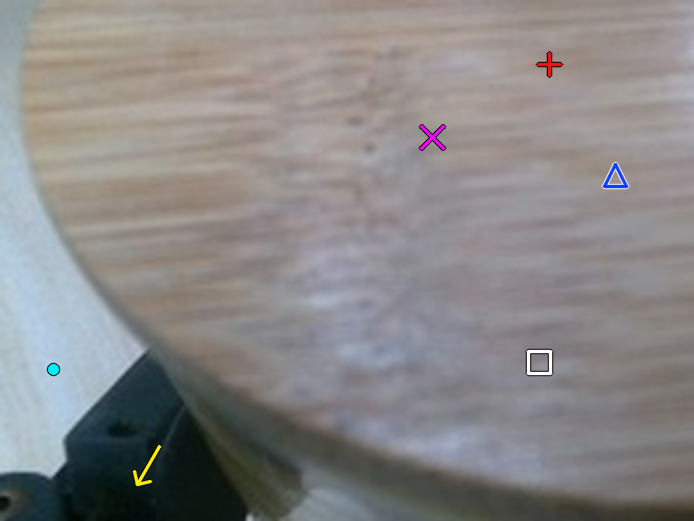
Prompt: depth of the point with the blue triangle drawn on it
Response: roughly 4.4cm

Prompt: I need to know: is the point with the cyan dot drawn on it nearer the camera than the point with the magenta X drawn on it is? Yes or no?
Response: no

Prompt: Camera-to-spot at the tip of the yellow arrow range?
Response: roughly 7.0cm

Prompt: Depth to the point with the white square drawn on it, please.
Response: roughly 3.9cm

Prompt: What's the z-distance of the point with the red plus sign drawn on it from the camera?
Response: roughly 4.9cm

